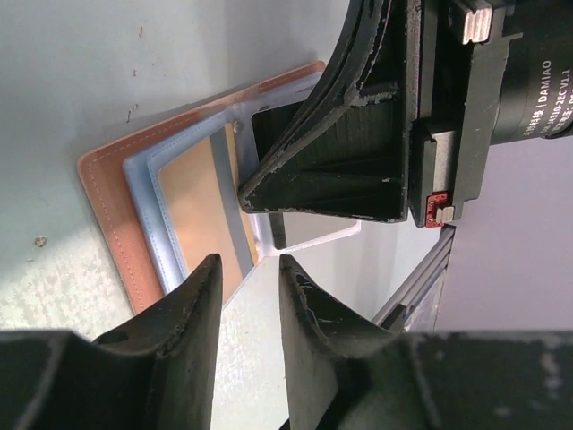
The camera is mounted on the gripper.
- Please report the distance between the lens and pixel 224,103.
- 7.1 in.
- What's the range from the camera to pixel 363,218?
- 7.3 in.
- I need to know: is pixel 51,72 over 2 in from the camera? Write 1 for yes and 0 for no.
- 1
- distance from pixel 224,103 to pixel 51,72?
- 3.1 in.
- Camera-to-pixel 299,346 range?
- 3.2 in.
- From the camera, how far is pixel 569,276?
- 23.2 in.
